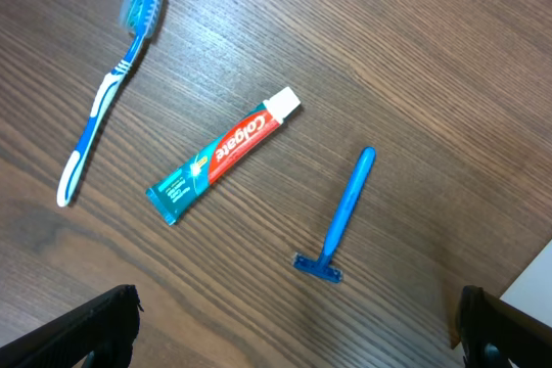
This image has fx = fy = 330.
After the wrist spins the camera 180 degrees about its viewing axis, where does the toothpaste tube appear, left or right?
Right
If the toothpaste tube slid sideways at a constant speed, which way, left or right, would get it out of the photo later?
Right
